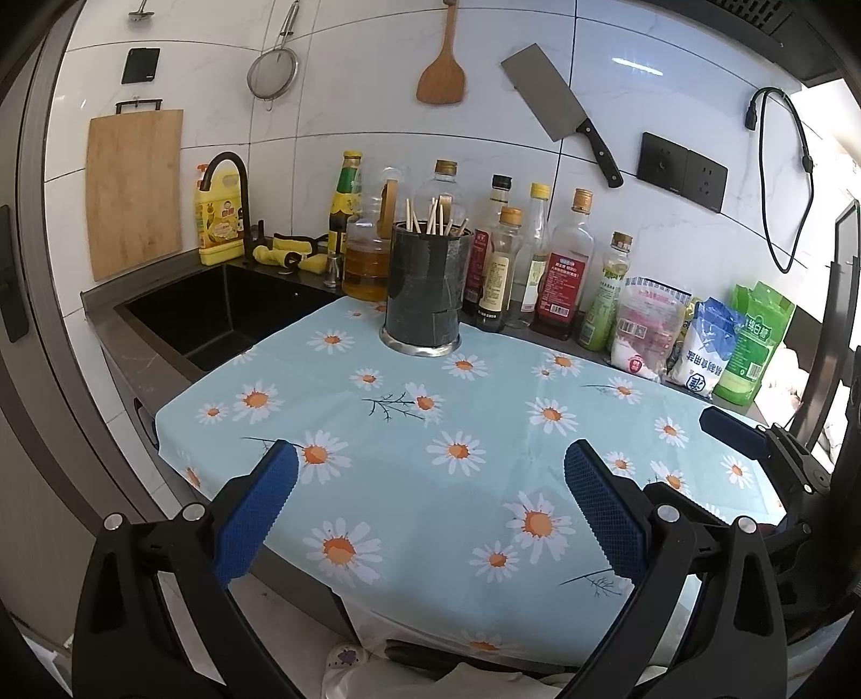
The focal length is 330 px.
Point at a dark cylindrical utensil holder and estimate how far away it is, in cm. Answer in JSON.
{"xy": [429, 265], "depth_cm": 39.1}
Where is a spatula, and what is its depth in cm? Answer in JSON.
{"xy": [444, 78], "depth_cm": 46.2}
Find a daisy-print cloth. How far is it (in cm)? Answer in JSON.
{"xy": [431, 506], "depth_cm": 24.8}
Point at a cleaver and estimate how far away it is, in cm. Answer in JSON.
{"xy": [551, 102], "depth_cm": 41.6}
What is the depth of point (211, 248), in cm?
67.0
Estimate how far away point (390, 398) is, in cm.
36.1
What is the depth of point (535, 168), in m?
0.49
